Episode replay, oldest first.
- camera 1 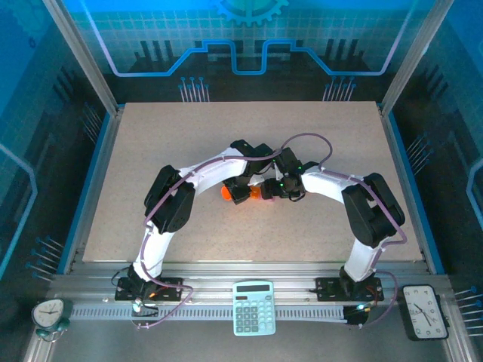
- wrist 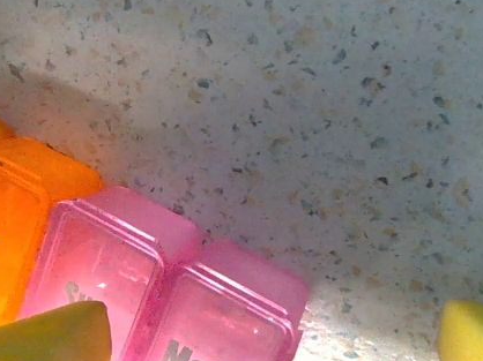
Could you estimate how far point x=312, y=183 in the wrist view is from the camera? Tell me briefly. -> About 10.2 cm from the camera.
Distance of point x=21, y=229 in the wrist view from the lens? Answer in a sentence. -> It's 10.1 cm away.
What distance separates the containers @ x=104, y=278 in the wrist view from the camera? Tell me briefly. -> About 9.7 cm.
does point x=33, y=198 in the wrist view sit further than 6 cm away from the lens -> Yes
